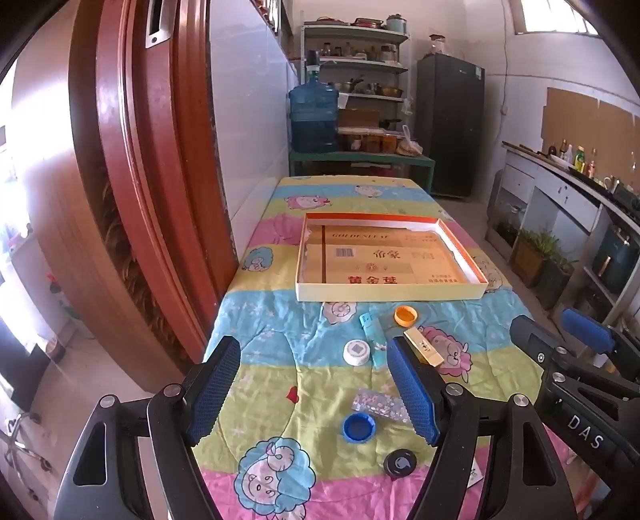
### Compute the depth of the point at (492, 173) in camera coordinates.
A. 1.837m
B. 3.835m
A

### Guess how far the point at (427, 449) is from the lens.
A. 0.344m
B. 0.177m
B

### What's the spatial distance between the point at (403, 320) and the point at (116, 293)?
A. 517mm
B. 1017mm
A

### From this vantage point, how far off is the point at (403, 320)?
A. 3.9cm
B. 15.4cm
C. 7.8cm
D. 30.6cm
D

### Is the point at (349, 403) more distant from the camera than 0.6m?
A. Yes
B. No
B

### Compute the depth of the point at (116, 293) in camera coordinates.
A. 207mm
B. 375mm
B

